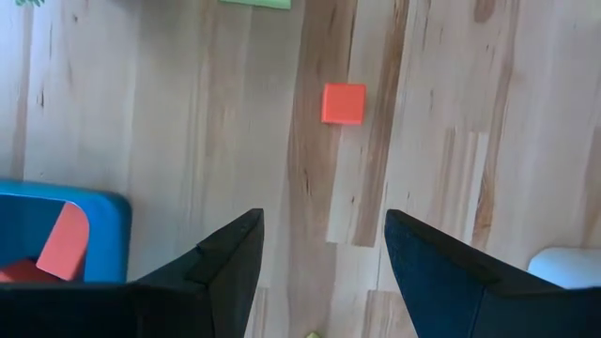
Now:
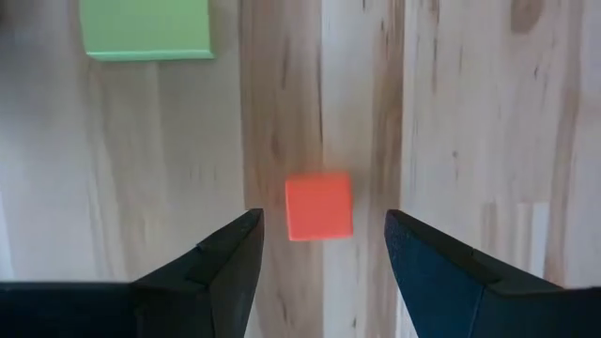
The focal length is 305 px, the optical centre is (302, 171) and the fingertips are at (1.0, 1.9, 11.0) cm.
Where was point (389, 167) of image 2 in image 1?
[388, 95]
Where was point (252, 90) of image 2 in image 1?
[309, 32]
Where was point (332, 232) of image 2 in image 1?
[350, 119]
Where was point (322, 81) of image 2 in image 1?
[353, 32]
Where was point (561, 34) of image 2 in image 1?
[504, 27]
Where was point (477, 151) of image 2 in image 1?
[446, 93]
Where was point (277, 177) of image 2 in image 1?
[317, 91]
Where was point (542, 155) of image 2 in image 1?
[487, 101]
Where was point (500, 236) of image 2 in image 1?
[455, 151]
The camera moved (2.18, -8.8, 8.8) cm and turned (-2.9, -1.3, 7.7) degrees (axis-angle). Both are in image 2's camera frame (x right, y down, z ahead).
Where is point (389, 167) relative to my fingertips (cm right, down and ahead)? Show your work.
Match in image 1: (388, 95)
Lens distortion: small
With the camera's turn undone = (388, 95) rotated by (2.9, 1.3, -7.7) degrees = (385, 66)
Shift in y = 66 − 167 = -101 px
Pixels from centre = 66 − 171 = -105 px
Depth = (focal length × move down − pixels from centre × move ahead) / shift = (305 × (-8.8) − (-105) × 8.8) / (-101) = (-2684 − (-924)) / (-101) = -1760 / (-101) = 17.4 cm
Right of the camera = (x − centre x) × depth / focal length = (389 − 302) × 17.4 / 305 = 5.0 cm
Down from the camera = (y − centre y) × depth / focal length = (167 − 171) × 17.4 / 305 = -0.2 cm
From the fingertips = (right, down, depth) − fingertips = (5.0, -0.2, 17.4) − (1.0, 1.9, 11.0) = (4.0, -2.1, 6.4) cm
Would closing now pinch that exact spot? no
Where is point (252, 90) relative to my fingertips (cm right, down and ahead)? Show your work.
Match in image 1: (309, 32)
Lens distortion: small
With the camera's turn undone = (309, 32) rotated by (2.9, 1.3, -7.7) degrees = (296, 13)
Shift in y = 13 − 90 = -77 px
Pixels from centre = 13 − 171 = -158 px
Depth = (focal length × move down − pixels from centre × move ahead) / shift = (305 × (-8.8) − (-158) × 8.8) / (-77) = (-2684 − (-1390.4)) / (-77) = -1293.6 / (-77) = 16.8 cm
Right of the camera = (x − centre x) × depth / focal length = (252 − 302) × 16.8 / 305 = -2.8 cm
Down from the camera = (y − centre y) × depth / focal length = (90 − 171) × 16.8 / 305 = -4.5 cm
From the fingertips = (right, down, depth) − fingertips = (-2.8, -4.5, 16.8) − (1.0, 1.9, 11.0) = (-3.8, -6.4, 5.8) cm
Would closing now pinch that exact spot? no
